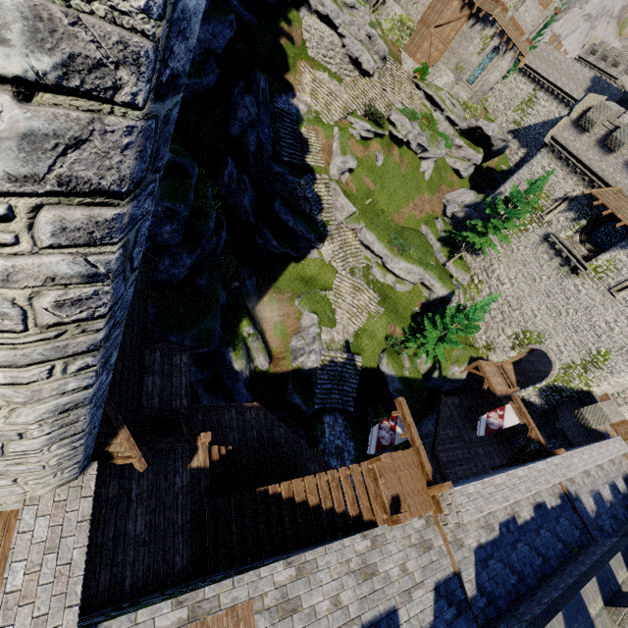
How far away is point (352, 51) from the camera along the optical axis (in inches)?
1091

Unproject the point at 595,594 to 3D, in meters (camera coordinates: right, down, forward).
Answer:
(9.21, 9.18, 10.29)

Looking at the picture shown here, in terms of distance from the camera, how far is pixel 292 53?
84.3 ft

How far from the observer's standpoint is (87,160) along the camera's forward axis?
1308 mm

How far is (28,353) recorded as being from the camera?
2.12 m

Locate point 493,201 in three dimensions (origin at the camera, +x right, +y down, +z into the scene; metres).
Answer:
(17.86, -11.20, 31.31)

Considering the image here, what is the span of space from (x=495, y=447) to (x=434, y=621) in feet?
65.3

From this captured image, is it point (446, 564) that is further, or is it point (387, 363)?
point (387, 363)

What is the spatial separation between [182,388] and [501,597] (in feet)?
43.4

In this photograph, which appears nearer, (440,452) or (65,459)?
(65,459)

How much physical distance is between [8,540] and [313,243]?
22404mm

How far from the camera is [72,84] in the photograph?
1079 mm

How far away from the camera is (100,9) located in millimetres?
967

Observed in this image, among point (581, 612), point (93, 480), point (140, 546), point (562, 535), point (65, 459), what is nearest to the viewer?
point (65, 459)

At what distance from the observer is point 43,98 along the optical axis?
42.1 inches

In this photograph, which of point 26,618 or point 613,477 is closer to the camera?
point 26,618

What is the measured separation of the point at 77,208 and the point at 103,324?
3.63 feet

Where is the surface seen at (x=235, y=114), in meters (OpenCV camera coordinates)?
(-5.37, -13.58, 21.36)

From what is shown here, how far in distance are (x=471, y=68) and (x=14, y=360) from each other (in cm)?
4537

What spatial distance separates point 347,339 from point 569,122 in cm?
2612

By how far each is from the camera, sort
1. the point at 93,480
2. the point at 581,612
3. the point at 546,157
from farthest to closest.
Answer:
1. the point at 546,157
2. the point at 581,612
3. the point at 93,480

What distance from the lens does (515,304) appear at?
2831 centimetres

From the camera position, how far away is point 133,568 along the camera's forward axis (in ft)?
26.9
